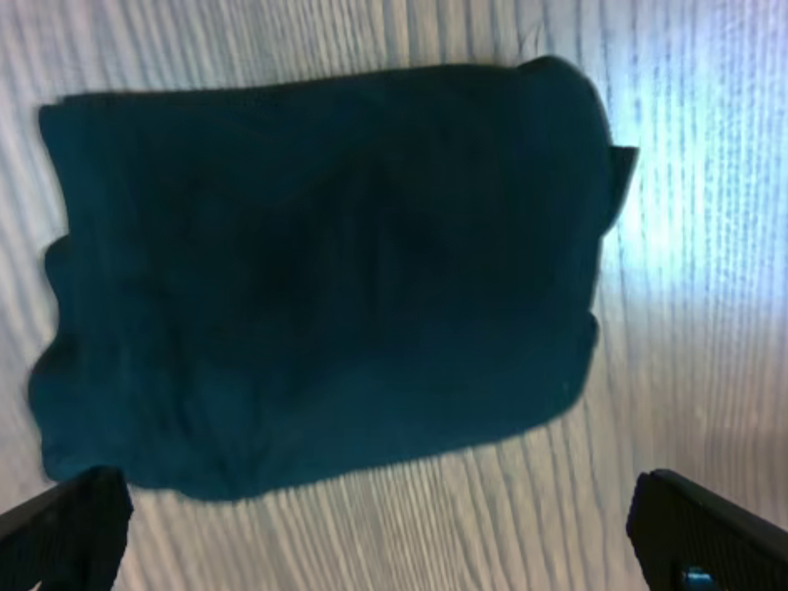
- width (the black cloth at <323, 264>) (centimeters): 18.4
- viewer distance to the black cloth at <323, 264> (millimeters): 179
